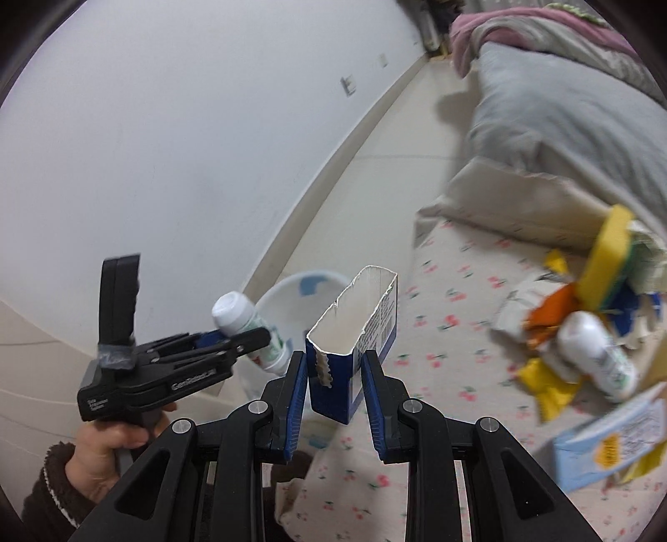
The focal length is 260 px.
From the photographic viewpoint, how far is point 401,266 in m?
0.642

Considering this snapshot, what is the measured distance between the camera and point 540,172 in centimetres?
15.4

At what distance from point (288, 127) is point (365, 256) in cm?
48.9

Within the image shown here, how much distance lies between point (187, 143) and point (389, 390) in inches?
26.06

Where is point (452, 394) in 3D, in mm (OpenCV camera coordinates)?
(99, 85, 190)

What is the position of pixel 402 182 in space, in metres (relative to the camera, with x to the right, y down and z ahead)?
(0.228, -0.376, 0.790)

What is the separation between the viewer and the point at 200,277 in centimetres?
59.9

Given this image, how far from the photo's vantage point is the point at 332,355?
0.352ft

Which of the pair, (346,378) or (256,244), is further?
(256,244)

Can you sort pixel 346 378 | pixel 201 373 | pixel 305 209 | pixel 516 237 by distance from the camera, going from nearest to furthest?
pixel 346 378 → pixel 201 373 → pixel 516 237 → pixel 305 209

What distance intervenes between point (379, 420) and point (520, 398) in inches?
6.79

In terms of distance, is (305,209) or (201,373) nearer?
(201,373)

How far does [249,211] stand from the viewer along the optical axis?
2.218 ft

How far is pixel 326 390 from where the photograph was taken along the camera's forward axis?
0.122m

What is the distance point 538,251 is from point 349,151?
37.20 inches

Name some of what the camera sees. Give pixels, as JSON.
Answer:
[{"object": "bed", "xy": [563, 109]}]

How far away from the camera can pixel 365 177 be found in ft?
2.888

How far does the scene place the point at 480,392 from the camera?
0.180 m
